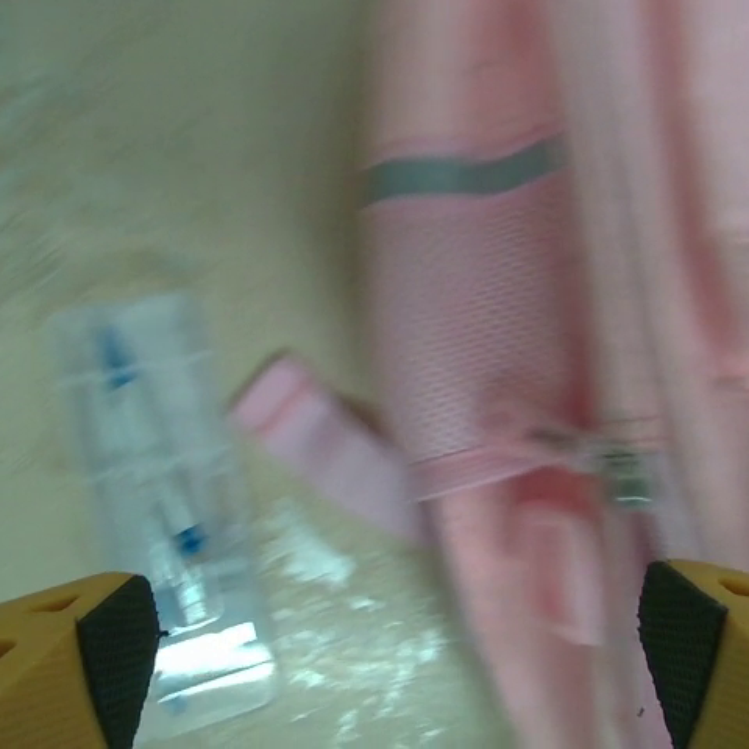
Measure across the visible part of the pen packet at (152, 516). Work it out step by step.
Physical span ≈ 4.3 cm
Edge pixels: (100, 528), (247, 495)
Span in pixels = sqrt((247 - 100)^2 + (528 - 495)^2) = 151 px
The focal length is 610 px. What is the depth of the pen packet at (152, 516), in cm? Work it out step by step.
Distance = focal length * physical span / span in pixels = 610 * 4.3 / 151 = 17.4 cm
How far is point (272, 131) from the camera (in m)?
0.183
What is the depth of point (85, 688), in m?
0.075
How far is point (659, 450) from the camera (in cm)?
14.5
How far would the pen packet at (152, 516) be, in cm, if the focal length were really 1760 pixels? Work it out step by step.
Distance = focal length * physical span / span in pixels = 1760 * 4.3 / 151 = 50.1 cm
